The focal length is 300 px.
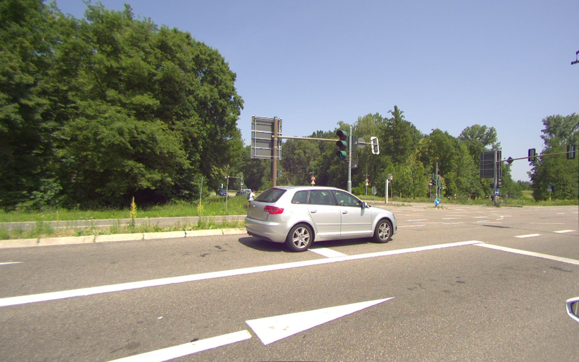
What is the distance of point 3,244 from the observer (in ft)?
19.9

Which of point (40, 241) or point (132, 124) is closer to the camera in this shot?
point (40, 241)

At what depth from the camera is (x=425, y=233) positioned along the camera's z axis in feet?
30.0

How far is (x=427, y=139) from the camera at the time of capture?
79761mm

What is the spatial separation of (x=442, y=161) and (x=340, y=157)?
78379 millimetres

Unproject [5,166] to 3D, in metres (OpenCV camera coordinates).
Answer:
(-17.72, -0.97, 18.35)

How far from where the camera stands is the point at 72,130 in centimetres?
1820

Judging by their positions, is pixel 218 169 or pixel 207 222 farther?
pixel 218 169

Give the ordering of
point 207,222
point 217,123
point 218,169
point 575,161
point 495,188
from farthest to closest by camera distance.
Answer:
point 575,161 → point 495,188 → point 218,169 → point 217,123 → point 207,222

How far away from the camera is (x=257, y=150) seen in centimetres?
2138

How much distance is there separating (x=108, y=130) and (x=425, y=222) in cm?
1796

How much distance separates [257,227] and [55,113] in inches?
950

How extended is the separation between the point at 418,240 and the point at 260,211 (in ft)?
14.7

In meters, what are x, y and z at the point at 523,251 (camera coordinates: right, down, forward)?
(5.27, 1.49, 6.76)

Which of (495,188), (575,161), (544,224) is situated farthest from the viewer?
(575,161)

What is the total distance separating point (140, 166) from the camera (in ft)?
65.9

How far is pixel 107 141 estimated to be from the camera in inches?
688

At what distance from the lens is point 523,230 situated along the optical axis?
10305 millimetres

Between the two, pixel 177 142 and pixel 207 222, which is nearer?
pixel 207 222

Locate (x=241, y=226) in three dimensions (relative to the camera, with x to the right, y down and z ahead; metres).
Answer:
(-1.06, 0.87, 6.23)

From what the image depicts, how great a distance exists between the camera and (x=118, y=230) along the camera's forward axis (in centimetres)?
746

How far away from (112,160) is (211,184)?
62.3ft

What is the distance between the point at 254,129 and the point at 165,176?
7.27 m
